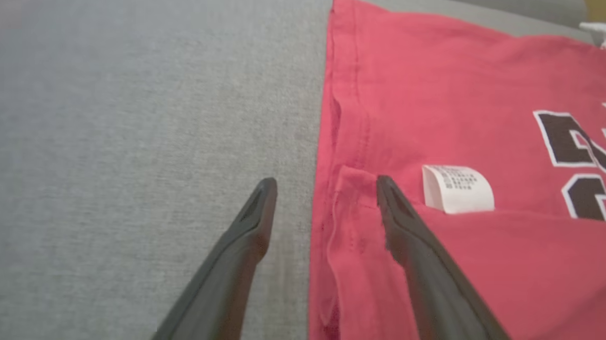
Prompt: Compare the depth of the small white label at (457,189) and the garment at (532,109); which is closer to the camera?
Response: The small white label.

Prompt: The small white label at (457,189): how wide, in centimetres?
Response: 3.0 centimetres.

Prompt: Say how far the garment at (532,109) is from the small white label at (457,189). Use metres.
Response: 0.112 metres.

